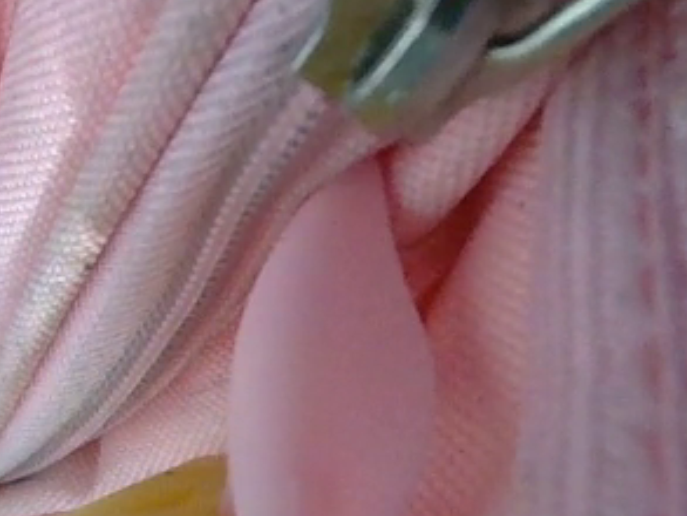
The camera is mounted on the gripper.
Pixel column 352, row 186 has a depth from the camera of 8.1 centimetres.
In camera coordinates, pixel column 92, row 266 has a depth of 9.6 centimetres.
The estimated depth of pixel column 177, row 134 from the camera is 8.4 centimetres.
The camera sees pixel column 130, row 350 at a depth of 10.0 centimetres.
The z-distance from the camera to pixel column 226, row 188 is 8.6 centimetres.
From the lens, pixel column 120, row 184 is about 8.8 centimetres away.
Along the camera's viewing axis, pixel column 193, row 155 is 8.3 centimetres out.
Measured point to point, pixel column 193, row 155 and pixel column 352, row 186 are 1.5 centimetres apart.
